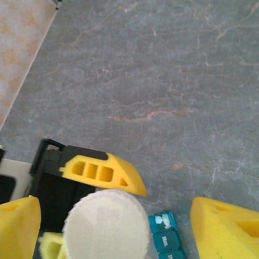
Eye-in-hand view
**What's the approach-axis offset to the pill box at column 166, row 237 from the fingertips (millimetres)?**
That'd be 159mm.

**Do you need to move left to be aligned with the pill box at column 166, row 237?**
no

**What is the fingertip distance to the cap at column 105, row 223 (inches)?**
It's 0.6in.

